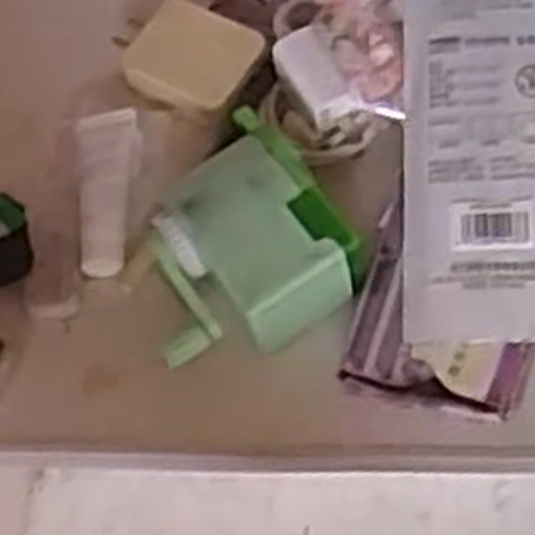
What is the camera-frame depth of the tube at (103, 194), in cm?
53.1
